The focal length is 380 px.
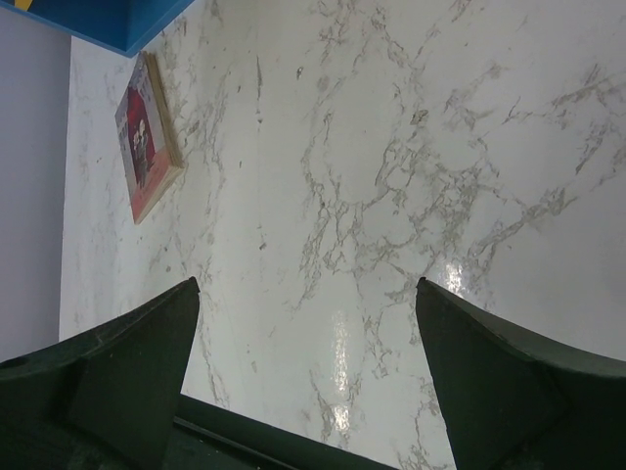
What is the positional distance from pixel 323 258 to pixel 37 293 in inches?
27.84

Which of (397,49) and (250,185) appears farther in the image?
(250,185)

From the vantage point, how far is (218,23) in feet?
1.368

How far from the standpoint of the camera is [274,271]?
0.334 meters

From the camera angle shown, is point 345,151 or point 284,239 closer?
point 345,151

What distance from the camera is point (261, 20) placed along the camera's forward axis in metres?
0.367

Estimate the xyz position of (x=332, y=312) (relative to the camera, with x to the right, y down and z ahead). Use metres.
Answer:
(0.015, 0.058, 0.289)

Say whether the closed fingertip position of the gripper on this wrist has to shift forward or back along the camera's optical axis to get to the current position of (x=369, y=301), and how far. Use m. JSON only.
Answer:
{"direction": "forward", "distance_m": 0.119}

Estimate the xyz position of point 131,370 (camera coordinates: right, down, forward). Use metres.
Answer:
(-0.044, 0.033, 0.093)

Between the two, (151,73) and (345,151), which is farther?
(151,73)

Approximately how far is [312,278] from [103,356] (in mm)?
228

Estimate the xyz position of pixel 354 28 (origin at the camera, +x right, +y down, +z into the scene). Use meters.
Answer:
(0.033, -0.158, 0.290)

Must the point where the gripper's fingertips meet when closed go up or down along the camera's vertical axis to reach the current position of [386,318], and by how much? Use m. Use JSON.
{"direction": "down", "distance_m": 0.035}

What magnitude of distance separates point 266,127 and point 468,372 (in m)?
0.298

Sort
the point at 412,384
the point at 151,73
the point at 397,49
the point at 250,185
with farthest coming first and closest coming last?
the point at 151,73 > the point at 250,185 > the point at 397,49 > the point at 412,384

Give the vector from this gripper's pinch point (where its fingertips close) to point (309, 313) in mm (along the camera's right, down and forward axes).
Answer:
(0, 41, 155)

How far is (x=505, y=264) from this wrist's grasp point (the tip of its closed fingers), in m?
0.125

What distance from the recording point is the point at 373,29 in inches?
10.98

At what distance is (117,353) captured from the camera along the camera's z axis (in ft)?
0.284

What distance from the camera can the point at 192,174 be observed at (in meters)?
0.434

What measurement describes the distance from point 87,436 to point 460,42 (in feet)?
0.863

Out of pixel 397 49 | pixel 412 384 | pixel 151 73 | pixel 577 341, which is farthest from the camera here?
pixel 151 73

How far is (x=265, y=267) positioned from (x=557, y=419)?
29.0 cm

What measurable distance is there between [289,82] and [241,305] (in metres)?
0.208

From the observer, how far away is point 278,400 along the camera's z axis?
323 millimetres

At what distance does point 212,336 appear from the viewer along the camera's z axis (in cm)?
39.1

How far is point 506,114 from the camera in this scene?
214 millimetres
